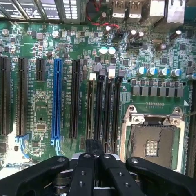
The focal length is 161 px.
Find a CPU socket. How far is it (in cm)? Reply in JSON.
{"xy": [152, 141], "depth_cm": 19.2}
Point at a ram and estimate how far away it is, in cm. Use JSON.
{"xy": [91, 108], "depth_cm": 18.7}
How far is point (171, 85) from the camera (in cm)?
18.9
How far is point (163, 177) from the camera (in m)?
0.086
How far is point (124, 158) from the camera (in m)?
0.192
